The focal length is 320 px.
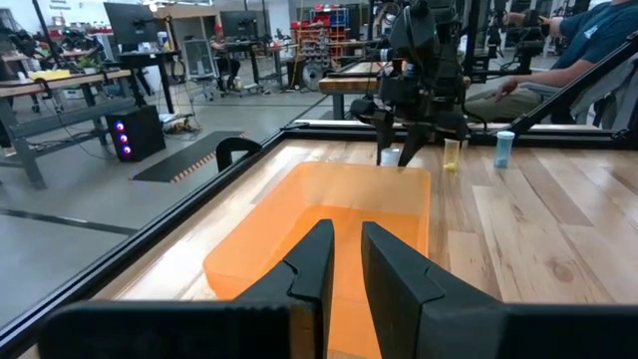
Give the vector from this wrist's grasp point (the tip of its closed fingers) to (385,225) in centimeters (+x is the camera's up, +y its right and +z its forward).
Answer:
(-3.9, 7.5, 32.3)

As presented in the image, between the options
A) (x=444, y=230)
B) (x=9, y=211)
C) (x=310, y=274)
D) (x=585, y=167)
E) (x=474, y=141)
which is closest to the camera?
(x=310, y=274)

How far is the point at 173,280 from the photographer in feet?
1.18

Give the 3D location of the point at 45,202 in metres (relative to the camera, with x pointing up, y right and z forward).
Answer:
(-0.156, -2.130, 2.460)

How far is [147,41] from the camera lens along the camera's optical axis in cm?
333.3

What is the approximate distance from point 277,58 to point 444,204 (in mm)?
4734

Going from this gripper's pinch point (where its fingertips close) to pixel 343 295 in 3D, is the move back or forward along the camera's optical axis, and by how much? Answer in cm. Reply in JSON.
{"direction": "forward", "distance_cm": 21.4}

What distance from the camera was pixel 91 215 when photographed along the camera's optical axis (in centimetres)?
223.1

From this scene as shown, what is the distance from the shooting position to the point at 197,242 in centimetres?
42.4

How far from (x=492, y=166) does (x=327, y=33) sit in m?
4.22

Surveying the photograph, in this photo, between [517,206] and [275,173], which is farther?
[275,173]

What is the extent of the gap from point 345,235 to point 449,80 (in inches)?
15.62

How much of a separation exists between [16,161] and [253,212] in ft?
13.36

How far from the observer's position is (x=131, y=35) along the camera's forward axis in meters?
3.19

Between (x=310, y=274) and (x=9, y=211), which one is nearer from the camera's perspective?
(x=310, y=274)

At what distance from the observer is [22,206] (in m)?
2.41

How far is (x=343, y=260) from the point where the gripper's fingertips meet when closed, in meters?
0.27

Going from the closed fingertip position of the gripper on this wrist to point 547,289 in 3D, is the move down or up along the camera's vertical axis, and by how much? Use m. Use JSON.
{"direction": "down", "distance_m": 0.086}

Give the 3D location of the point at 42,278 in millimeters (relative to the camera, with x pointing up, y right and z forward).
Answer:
(-497, -1447, 1654)

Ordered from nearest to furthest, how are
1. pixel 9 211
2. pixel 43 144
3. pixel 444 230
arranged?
pixel 444 230
pixel 9 211
pixel 43 144

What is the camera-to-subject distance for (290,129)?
83.7 centimetres

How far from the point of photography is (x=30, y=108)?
3.31 meters

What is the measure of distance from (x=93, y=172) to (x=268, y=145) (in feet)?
9.95

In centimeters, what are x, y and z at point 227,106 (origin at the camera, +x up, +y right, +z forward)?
(108.8, -133.5, 458.5)

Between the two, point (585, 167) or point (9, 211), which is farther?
point (9, 211)

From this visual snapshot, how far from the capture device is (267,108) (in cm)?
426.6

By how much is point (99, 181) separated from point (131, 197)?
587 millimetres
